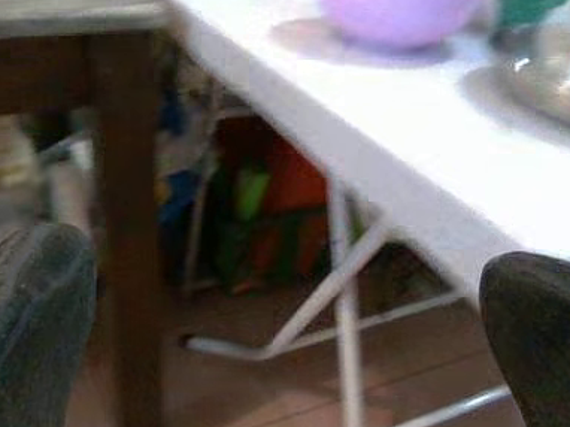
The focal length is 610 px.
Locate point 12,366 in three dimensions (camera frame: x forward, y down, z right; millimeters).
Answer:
(65, 17, -30)

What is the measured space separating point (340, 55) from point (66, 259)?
15.59 inches

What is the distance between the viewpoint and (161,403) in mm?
867

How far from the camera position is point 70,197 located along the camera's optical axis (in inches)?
40.30

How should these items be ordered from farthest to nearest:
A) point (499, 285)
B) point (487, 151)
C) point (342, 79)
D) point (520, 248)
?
point (342, 79), point (487, 151), point (520, 248), point (499, 285)

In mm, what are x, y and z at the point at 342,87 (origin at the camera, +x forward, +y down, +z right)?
(402, -82, 37)

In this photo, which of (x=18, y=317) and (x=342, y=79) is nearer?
(x=18, y=317)

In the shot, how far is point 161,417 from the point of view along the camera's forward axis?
2.900ft

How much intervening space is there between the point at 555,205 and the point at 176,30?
42.0 cm

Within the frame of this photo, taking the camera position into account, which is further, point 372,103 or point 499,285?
point 372,103

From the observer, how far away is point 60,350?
3.18 inches

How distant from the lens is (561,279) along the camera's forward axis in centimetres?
8.5

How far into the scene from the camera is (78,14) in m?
0.51

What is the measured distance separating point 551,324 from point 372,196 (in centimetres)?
28.1

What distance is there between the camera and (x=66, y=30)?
50.9 centimetres

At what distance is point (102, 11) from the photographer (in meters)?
0.52

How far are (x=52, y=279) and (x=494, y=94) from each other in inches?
14.90

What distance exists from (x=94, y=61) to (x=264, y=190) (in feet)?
1.92

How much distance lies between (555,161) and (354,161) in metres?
0.11

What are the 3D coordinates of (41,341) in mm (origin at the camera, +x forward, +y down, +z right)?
(73, 16, -30)

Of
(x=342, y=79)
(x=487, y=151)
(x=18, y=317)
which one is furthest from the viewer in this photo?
(x=342, y=79)

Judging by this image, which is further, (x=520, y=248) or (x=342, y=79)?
(x=342, y=79)

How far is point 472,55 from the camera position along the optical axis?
473 millimetres
